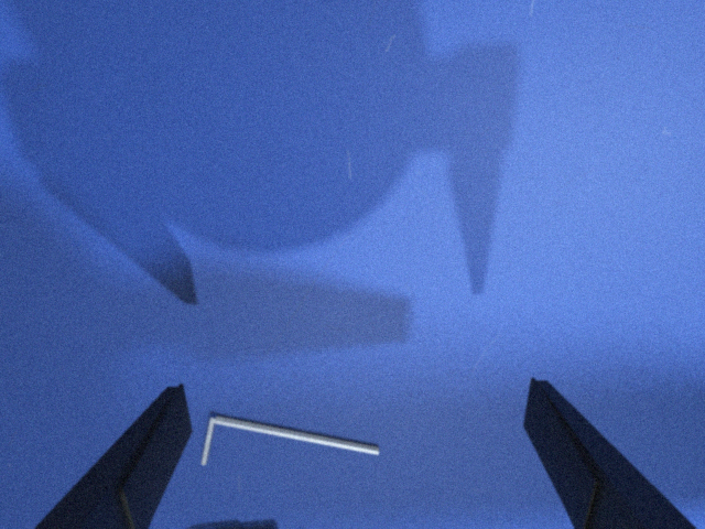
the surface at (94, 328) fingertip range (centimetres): 9.8
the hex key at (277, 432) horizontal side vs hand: left
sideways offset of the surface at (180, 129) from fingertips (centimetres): left 5.1
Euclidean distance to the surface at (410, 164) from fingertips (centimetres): 7.1
